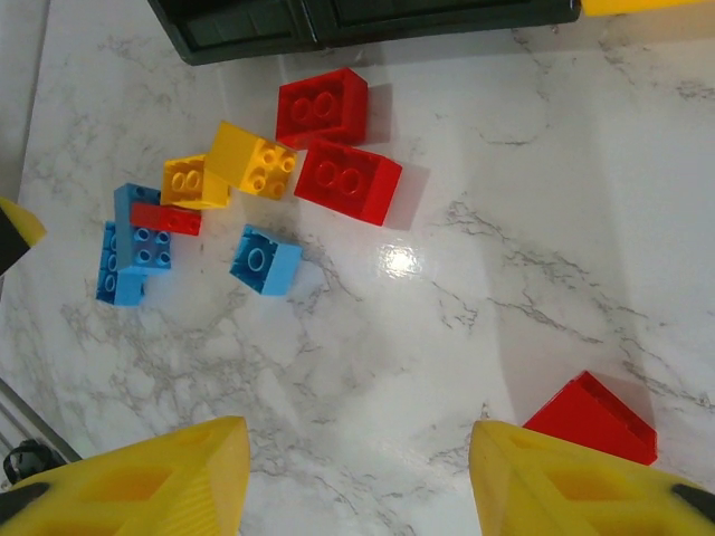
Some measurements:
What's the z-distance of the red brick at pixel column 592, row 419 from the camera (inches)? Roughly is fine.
6 inches.

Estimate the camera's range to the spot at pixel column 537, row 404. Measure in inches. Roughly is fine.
7 inches.

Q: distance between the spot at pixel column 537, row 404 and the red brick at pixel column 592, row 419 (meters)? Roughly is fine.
0.04 meters.

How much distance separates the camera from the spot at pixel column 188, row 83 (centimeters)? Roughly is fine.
34 centimeters.

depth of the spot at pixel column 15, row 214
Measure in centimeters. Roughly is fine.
26 centimeters.

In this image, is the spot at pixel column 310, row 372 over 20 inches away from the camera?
No.

